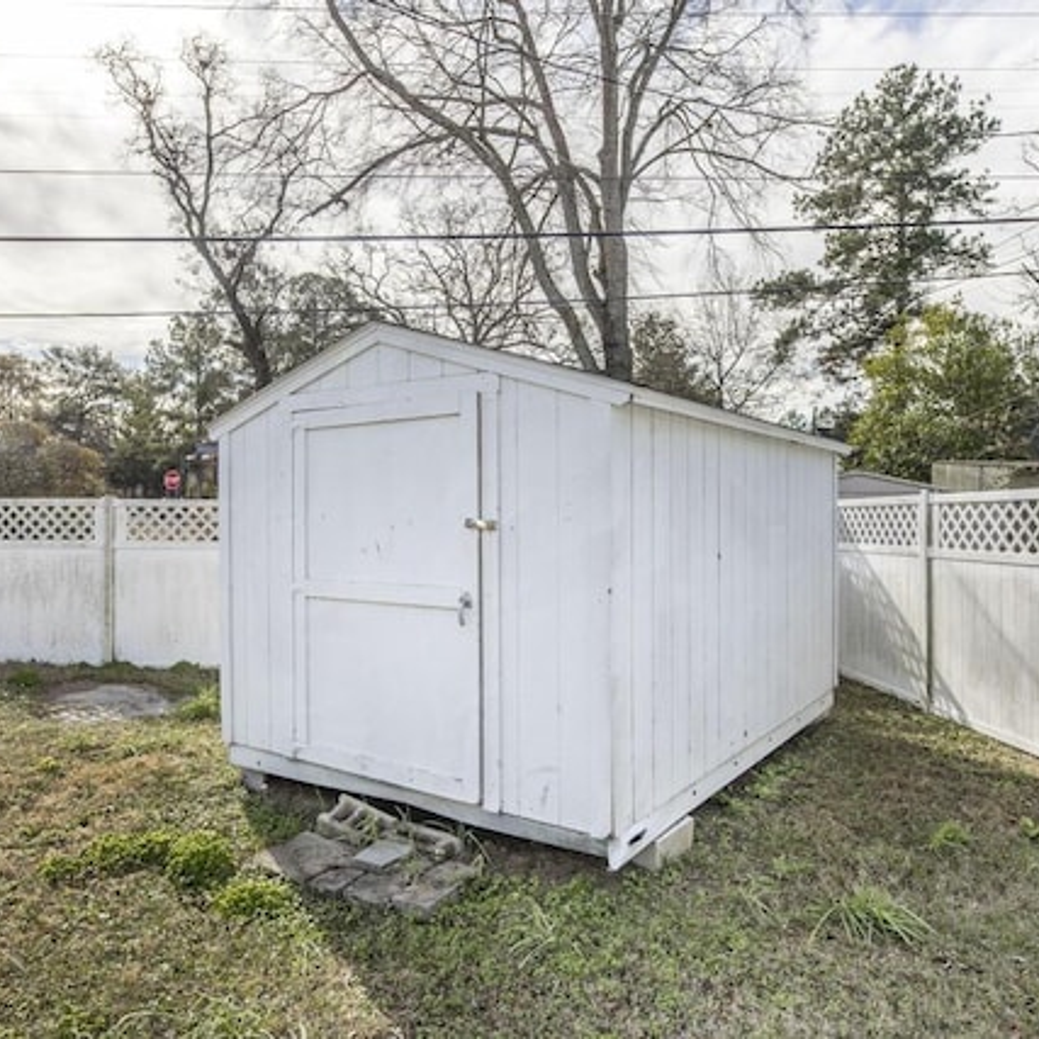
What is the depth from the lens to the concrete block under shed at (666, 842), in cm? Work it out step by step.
Edges: (635, 865), (695, 821)
True size parallel to the image plane ≈ 30.6 cm
Size in the image = √((695 − 635)² + (865 − 821)²) = 74 px
Focal length ≈ 770 px
Distance from the camera = focal length × true size / size in the image = 770 × 30.6 / 74 = 318.4 cm
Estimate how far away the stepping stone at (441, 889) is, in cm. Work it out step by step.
Edges: (402, 914), (475, 863)
True size parallel to the image plane ≈ 33.9 cm
Size in the image = √((475 − 402)² + (914 − 863)²) = 89 px
Distance from the camera = focal length × true size / size in the image = 770 × 33.9 / 89 = 293.3 cm
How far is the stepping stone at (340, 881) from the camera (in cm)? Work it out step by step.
Edges: (309, 887), (365, 872)
True size parallel to the image plane ≈ 22.7 cm
Size in the image = √((365 − 309)² + (887 − 872)²) = 58 px
Distance from the camera = focal length × true size / size in the image = 770 × 22.7 / 58 = 301.4 cm
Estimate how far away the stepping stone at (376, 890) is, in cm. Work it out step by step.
Edges: (348, 885), (398, 892)
True size parallel to the image plane ≈ 19.1 cm
Size in the image = √((398 − 348)² + (892 − 885)²) = 50 px
Distance from the camera = focal length × true size / size in the image = 770 × 19.1 / 50 = 294.1 cm
